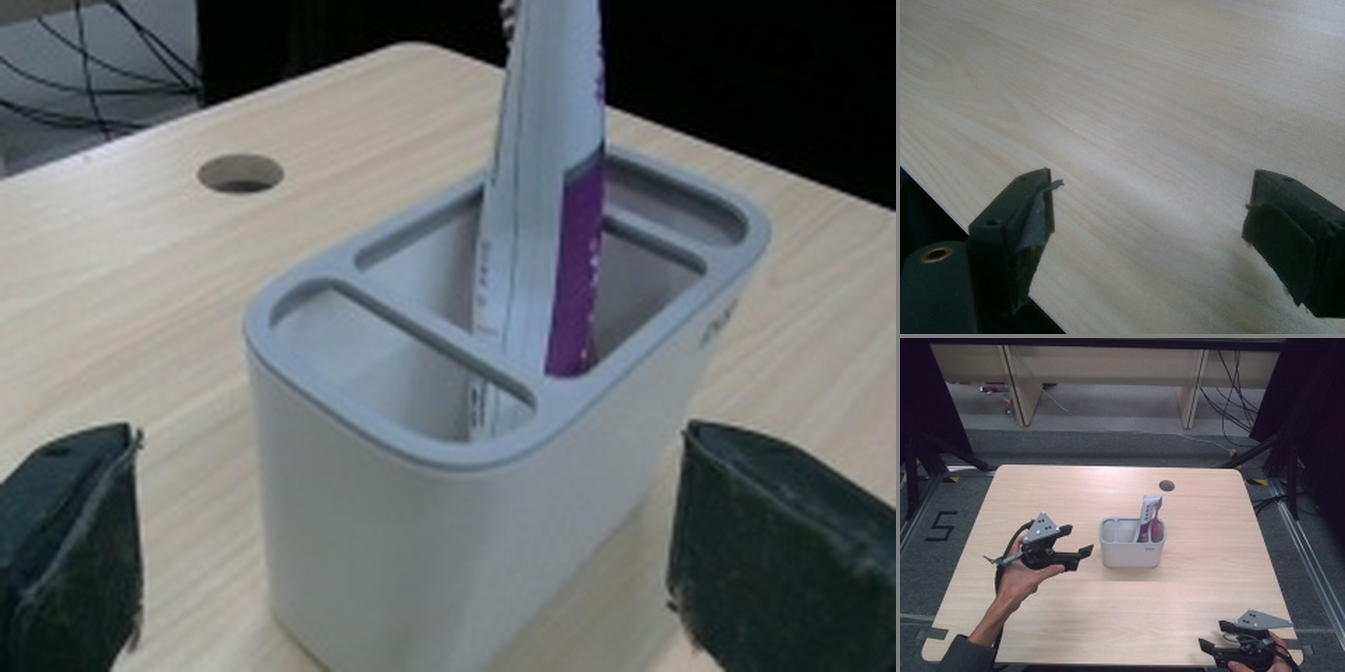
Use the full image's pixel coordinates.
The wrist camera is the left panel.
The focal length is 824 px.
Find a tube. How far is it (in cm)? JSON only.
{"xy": [546, 134], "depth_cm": 20.8}
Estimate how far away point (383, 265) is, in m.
0.22
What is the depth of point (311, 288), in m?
0.20
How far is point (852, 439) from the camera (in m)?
0.33
